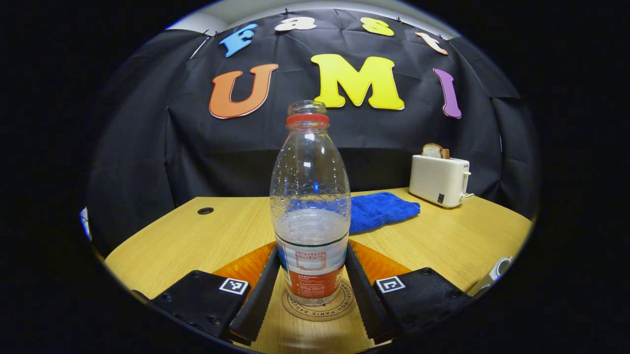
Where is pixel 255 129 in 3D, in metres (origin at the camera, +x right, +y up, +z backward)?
(-0.187, 0.179, -0.449)

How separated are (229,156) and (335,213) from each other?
1.599 feet

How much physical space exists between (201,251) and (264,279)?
206 millimetres

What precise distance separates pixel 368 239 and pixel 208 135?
595 millimetres

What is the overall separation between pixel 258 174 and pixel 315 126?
1.404ft

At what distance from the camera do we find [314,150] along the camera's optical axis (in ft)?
0.295

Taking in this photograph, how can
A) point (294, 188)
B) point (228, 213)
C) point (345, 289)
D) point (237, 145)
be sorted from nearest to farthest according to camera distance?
point (294, 188) → point (345, 289) → point (228, 213) → point (237, 145)

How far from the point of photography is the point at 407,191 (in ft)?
1.552

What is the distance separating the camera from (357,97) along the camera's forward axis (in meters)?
0.428

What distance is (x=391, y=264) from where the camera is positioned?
0.269 feet

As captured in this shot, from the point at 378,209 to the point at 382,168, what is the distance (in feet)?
0.725

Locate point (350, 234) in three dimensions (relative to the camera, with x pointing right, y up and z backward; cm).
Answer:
(6.5, -11.3, -26.0)

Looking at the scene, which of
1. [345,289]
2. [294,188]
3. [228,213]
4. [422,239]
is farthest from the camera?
[228,213]

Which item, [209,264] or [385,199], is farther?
[385,199]

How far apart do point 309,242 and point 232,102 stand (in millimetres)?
580

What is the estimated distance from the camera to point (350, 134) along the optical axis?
0.449 metres

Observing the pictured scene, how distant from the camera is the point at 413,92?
405 mm

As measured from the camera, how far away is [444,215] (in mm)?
270

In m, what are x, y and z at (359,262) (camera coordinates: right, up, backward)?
(0.031, -0.066, -0.092)

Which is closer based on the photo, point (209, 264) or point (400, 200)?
point (209, 264)

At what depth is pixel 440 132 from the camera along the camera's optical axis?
0.430 meters

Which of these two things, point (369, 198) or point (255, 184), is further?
point (255, 184)

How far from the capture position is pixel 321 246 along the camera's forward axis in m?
0.085
